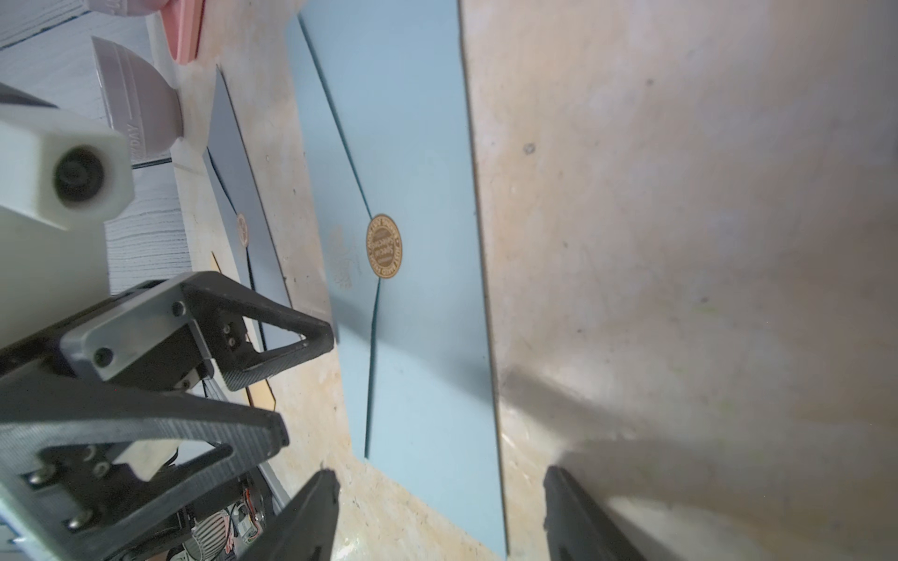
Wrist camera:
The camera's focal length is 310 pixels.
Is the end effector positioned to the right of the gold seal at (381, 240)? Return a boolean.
true
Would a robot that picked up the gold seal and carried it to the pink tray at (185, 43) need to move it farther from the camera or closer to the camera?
farther
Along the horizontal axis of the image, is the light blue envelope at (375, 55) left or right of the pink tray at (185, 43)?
right
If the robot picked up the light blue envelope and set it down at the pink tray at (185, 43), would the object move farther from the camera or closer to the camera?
farther
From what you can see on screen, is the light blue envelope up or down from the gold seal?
up
